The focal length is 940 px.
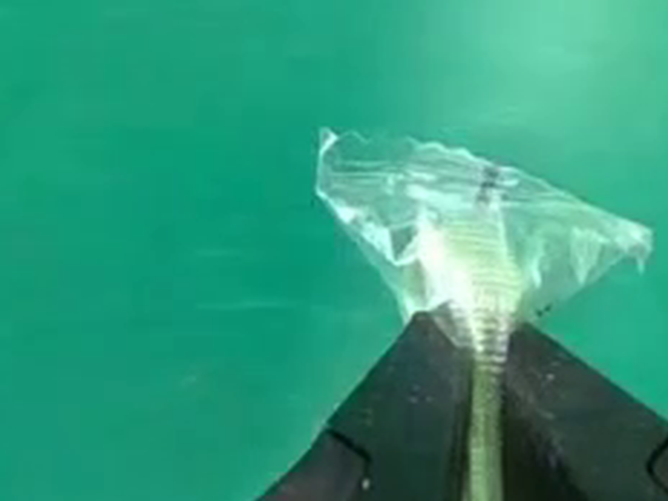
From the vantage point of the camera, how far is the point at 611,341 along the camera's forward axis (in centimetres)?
22.2

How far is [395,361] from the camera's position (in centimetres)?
9.2

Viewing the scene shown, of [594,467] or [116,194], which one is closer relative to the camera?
[594,467]

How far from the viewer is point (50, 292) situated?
21.8cm

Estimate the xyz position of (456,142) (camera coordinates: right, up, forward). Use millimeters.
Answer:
(29, 25, 213)

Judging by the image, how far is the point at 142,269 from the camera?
0.713 ft

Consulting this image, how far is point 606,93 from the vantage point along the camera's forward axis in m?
0.212

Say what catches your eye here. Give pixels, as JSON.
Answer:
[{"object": "clear-wrapped candy", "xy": [473, 231]}]

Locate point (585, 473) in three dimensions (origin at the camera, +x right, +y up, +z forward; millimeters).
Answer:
(19, -16, 69)

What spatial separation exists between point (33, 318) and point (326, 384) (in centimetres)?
6.9

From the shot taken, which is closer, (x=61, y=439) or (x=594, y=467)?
(x=594, y=467)

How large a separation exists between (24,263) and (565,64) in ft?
0.433

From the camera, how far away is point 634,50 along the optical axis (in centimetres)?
21.0

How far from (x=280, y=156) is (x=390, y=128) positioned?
0.026m

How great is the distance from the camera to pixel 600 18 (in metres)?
0.209

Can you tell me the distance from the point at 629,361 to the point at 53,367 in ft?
0.446

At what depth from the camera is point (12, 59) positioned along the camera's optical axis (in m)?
0.209
